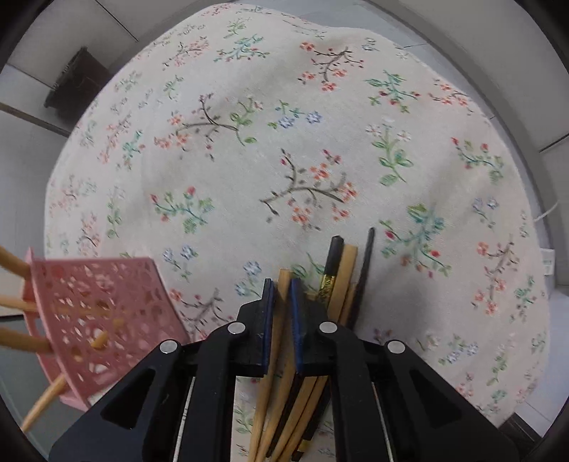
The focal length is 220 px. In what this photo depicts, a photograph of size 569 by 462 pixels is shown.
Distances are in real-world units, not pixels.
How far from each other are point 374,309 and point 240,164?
0.12 metres

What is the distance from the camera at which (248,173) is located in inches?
5.27

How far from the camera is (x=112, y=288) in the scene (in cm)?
9.5

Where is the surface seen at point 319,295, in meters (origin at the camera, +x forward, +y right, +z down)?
(0.116, 0.020, 0.035)

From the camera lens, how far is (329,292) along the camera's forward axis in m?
0.11

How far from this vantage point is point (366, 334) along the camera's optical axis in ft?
0.37

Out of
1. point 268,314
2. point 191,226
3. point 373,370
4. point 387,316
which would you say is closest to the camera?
point 373,370

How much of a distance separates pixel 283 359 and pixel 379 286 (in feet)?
0.24

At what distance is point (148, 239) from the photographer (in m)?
0.14

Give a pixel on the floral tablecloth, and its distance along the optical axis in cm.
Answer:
(285, 160), 13.0 cm

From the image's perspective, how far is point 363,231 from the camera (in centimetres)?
11.7

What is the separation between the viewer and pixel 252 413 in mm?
121

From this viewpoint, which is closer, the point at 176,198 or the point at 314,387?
the point at 314,387

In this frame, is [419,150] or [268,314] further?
[419,150]

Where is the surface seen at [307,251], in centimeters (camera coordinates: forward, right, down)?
(12.3, 1.3, 1.1)

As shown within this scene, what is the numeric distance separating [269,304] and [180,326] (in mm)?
84

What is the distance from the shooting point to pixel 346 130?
0.12 meters

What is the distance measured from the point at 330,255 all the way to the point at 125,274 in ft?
0.42

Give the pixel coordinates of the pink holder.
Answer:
(96, 313)
